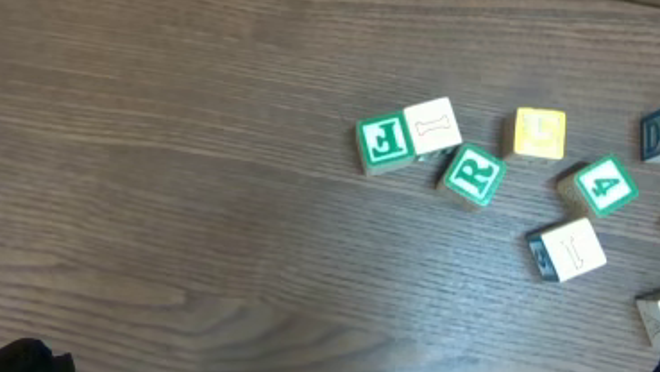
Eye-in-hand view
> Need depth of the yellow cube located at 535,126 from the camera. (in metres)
Roughly 0.356 m
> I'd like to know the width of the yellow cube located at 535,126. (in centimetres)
Roughly 3.5 cm
